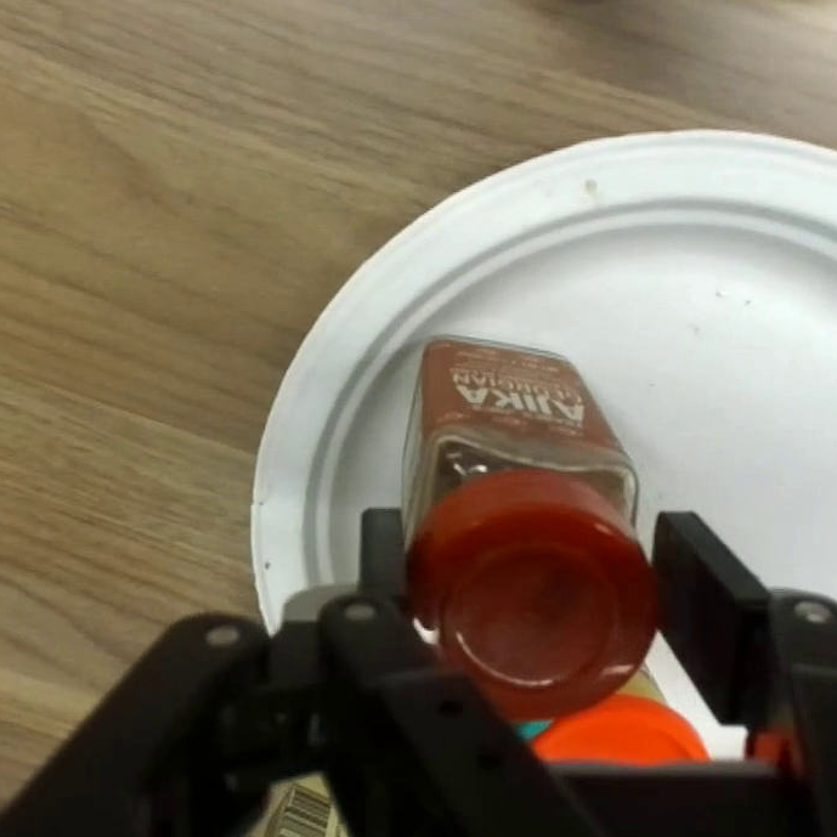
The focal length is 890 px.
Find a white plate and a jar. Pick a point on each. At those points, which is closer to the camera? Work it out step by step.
White plate: at (806, 332), depth: about 23.4 cm
Jar: at (530, 572), depth: about 14.9 cm
Depths: 14.9 < 23.4
Answer: jar
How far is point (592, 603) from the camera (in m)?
0.15
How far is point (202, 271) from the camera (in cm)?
24.6
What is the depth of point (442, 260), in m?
0.22
